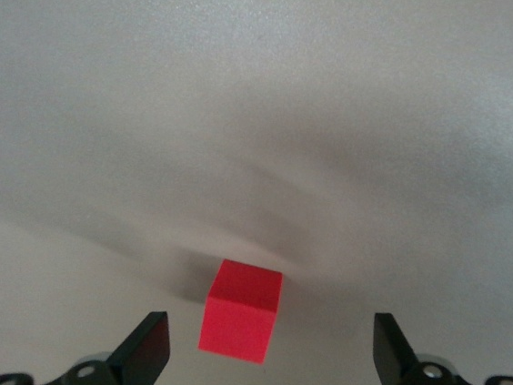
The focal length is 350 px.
In the plane normal to the approach direction, the tool must move to align with the red cube located at (241, 307) by 1.3 centimeters left and 1.5 centimeters up.
Along the camera's viewing axis, the red cube located at (241, 307) is 15.9 centimeters out.
